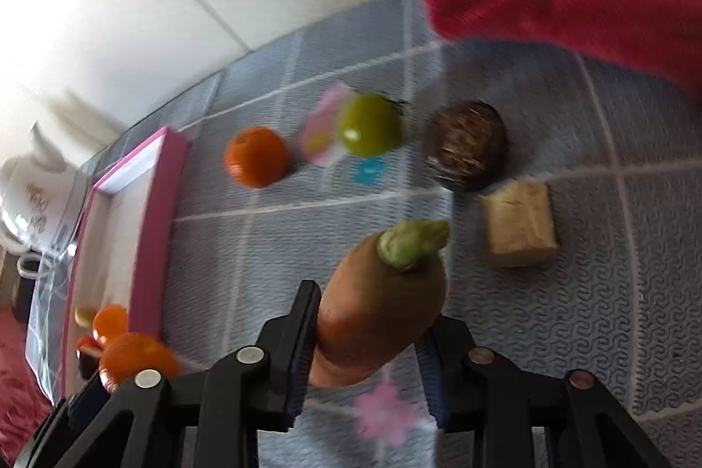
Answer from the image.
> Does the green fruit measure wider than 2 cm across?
Yep
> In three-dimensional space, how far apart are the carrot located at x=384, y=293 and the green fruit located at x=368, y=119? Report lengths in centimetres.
About 10.6 cm
